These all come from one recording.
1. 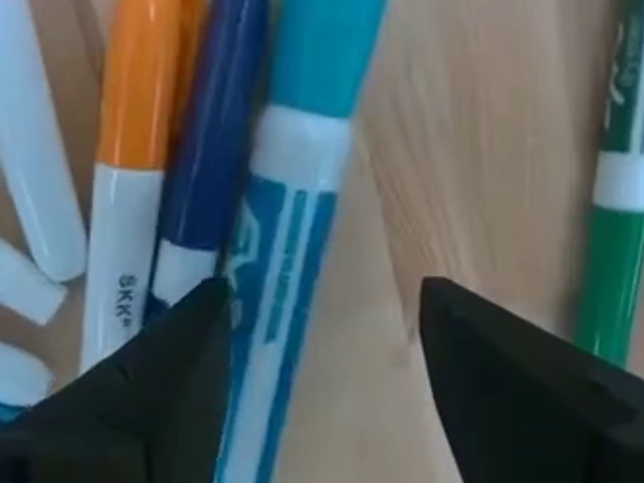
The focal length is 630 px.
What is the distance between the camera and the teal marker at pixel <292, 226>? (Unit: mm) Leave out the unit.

109

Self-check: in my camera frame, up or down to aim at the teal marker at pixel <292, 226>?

up

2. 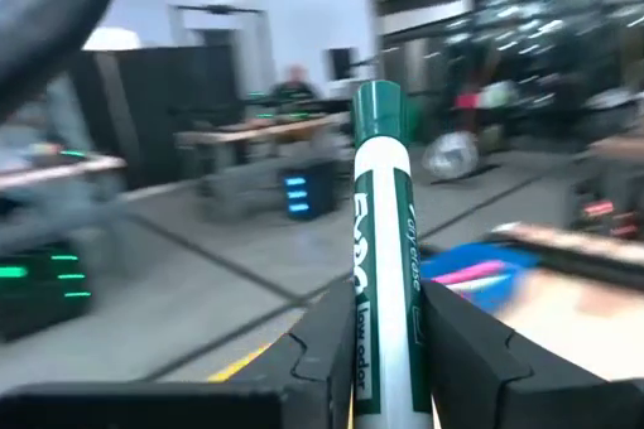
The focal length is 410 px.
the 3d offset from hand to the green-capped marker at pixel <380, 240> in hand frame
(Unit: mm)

3 to the left, then 18 up, then 0 forward

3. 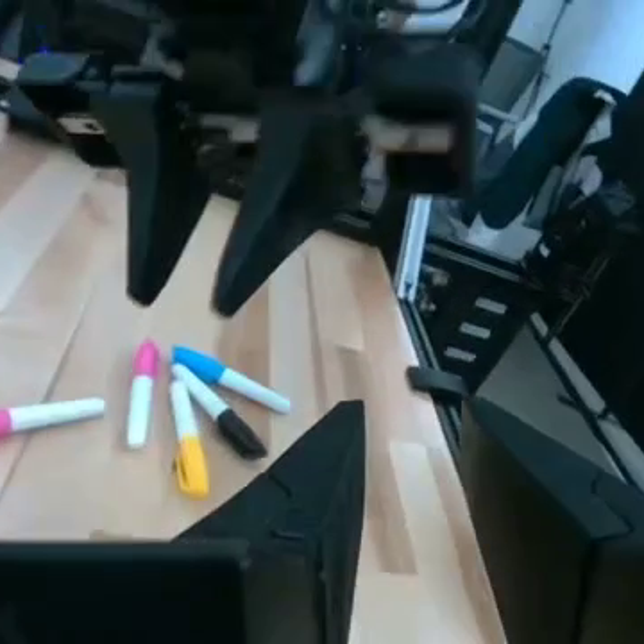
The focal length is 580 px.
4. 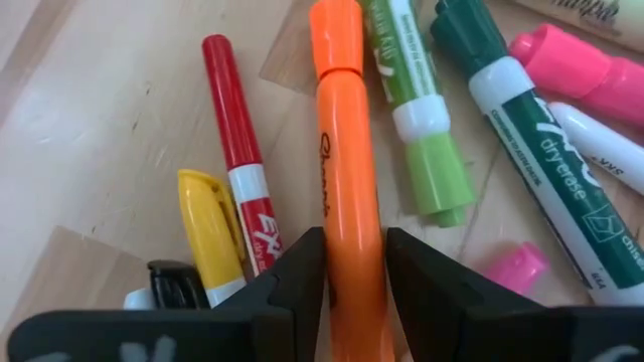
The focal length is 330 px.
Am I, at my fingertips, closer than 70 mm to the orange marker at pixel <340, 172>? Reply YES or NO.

YES

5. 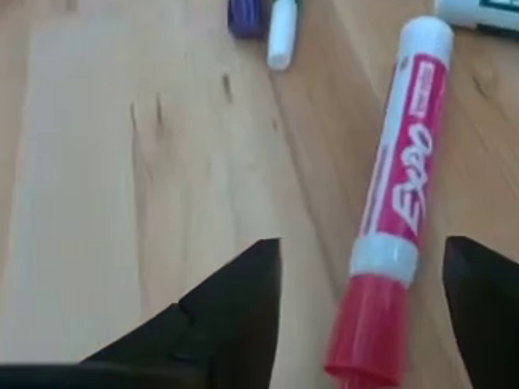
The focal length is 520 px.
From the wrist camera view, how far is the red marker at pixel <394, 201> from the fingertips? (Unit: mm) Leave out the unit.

30

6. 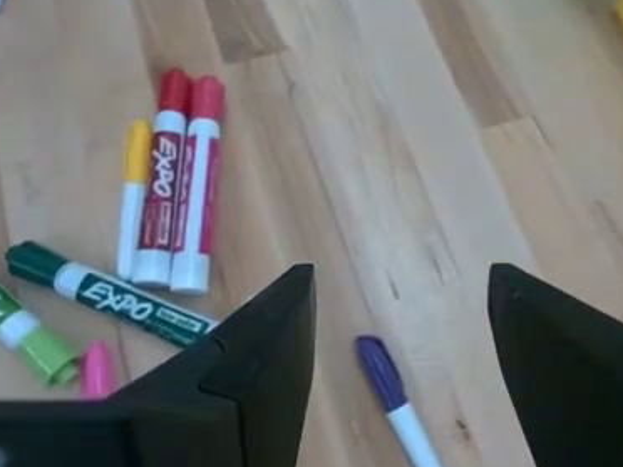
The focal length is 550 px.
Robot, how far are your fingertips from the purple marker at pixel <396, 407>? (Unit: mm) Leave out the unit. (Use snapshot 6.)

174

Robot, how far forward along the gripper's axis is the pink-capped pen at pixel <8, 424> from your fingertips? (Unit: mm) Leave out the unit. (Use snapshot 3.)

157

